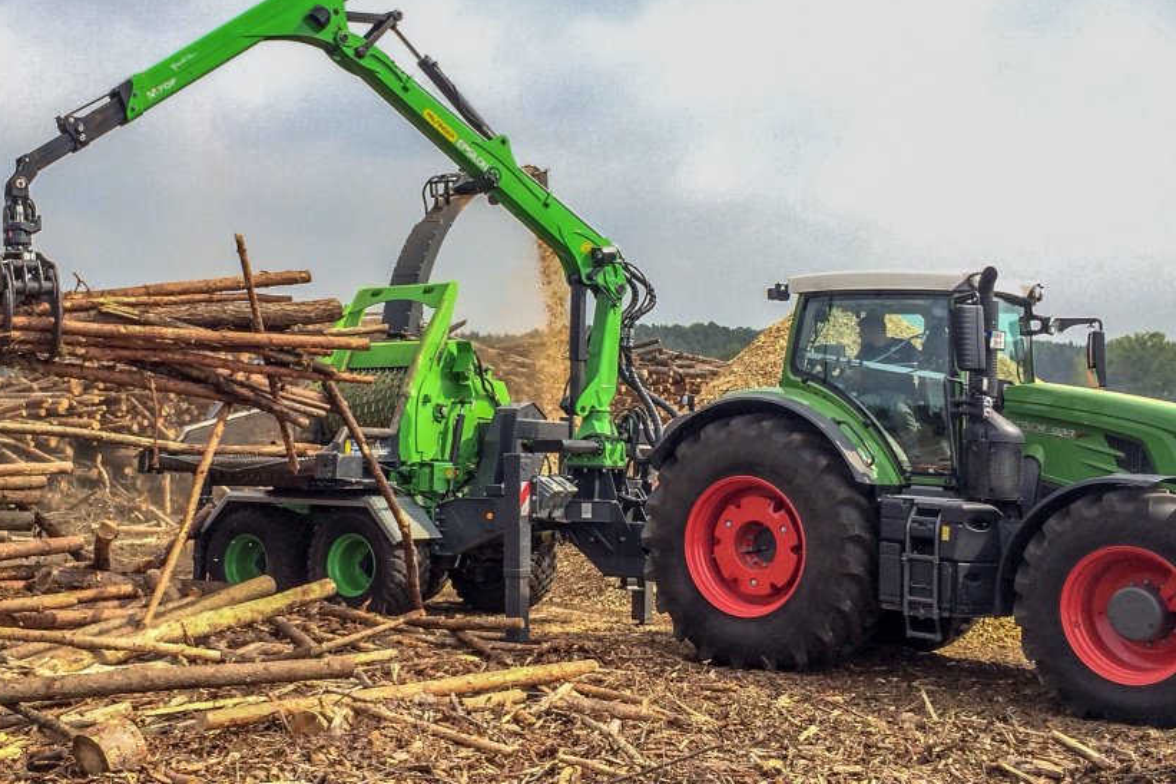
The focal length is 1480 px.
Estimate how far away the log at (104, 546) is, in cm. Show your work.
Endpoints: (108, 521), (97, 570)
Real span ~ 35.1 cm
Span in pixels = sqrt((108 - 97)**2 + (570 - 521)**2) = 50 px
Depth = focal length * real span / span in pixels = 1480 * 35.1 / 50 = 1039.0 cm
